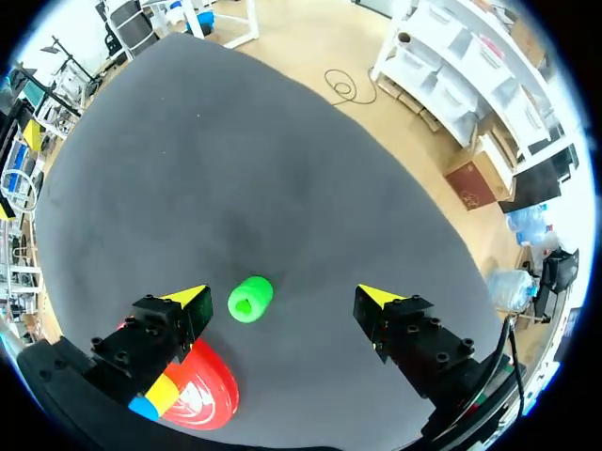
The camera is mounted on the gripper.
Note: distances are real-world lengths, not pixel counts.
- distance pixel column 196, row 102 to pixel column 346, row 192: 21.3 centimeters.
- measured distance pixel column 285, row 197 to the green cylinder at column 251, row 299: 9.5 centimeters.
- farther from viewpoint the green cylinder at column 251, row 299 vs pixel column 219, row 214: Pixel column 219, row 214.
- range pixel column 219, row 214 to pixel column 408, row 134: 124.8 centimeters.
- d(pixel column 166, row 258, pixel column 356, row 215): 19.3 centimeters.
